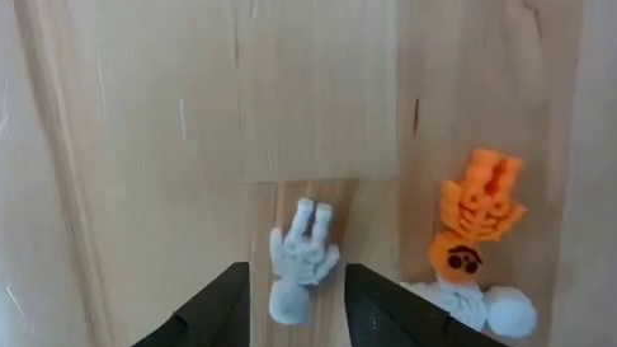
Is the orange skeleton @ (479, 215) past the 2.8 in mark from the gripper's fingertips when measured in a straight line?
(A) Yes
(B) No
B
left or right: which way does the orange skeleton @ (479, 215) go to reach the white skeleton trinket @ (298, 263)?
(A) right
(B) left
B
